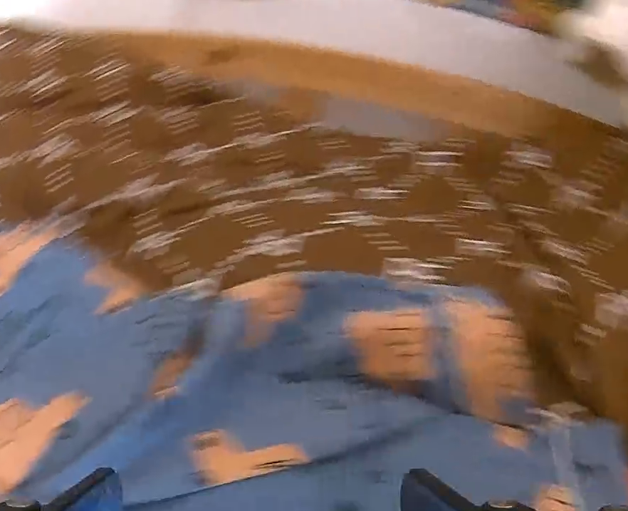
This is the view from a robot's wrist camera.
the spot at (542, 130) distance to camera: 54.3 centimeters
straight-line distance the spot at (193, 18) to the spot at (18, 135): 31.9 centimeters
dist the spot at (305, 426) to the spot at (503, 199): 29.6 centimeters
